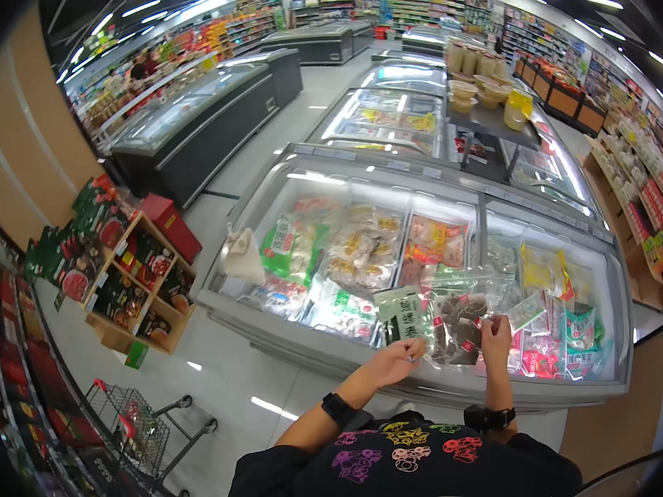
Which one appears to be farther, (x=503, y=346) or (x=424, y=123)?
(x=424, y=123)

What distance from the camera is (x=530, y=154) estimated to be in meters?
1.33

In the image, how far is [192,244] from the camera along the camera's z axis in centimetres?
177.3

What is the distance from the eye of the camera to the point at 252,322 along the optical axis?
2.452 ft

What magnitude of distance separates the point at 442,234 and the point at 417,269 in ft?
0.61

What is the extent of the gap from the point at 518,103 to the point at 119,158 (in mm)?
3178

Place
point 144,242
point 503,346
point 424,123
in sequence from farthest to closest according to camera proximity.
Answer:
point 424,123
point 144,242
point 503,346

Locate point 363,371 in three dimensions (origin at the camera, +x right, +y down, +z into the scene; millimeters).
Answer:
(53, 206, 391)

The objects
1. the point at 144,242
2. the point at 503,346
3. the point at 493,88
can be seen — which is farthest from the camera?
the point at 144,242

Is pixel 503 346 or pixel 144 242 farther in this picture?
pixel 144 242

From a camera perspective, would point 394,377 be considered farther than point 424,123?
No

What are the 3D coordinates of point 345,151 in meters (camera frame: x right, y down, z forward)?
(0.061, -0.427, 1.071)

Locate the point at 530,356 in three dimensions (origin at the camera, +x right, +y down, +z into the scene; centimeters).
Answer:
(72.7, 39.7, 66.2)

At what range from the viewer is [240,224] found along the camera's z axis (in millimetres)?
852

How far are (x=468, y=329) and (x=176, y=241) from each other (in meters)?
1.76

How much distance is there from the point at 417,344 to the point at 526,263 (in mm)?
842

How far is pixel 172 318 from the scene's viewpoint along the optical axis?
5.120 feet

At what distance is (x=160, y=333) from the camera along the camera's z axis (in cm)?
146.8

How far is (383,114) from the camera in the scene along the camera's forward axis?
169.3 cm

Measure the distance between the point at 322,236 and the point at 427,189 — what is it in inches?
18.91

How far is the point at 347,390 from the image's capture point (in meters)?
0.39

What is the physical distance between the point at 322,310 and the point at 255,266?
0.27 meters

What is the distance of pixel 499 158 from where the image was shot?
1001 mm
